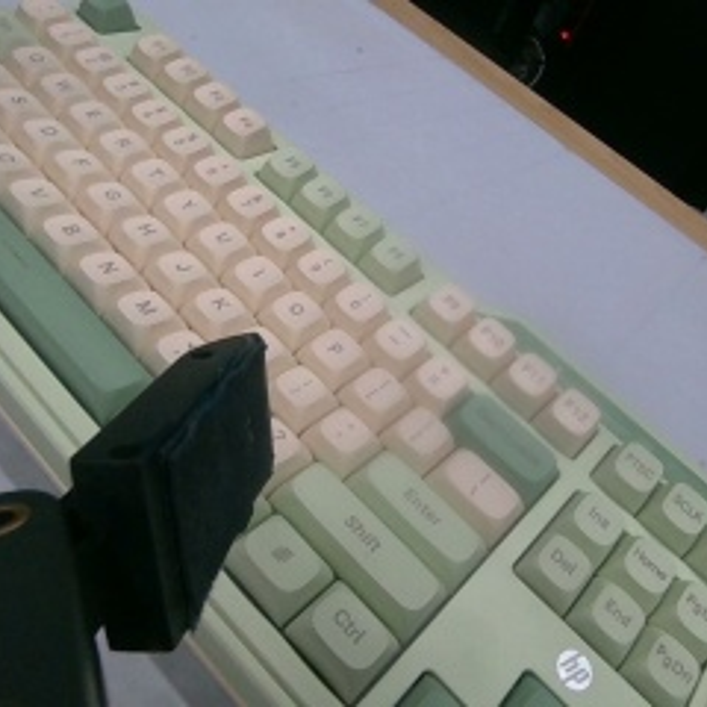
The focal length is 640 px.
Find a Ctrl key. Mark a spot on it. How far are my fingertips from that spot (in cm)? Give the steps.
Where the fingertips would meet: at (496, 390), depth ≈ 11.2 cm
Ctrl key: at (340, 637), depth ≈ 14.7 cm
Ahead = object depth - fingertip depth = 14.7 - 11.2 = 3.5 cm
Right of the fingertips ≈ -3.3 cm
Down from the fingertips ≈ 5.9 cm
Distance = √(ahead² + right² + down²) = √(3.5² + (-3.3)² + 5.9²) = 7.6 cm
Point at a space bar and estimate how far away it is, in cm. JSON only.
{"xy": [63, 331], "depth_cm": 17.3}
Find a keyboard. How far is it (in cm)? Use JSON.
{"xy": [493, 555], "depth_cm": 18.1}
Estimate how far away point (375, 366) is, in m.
0.202
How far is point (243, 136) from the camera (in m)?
0.250
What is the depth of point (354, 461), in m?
0.180
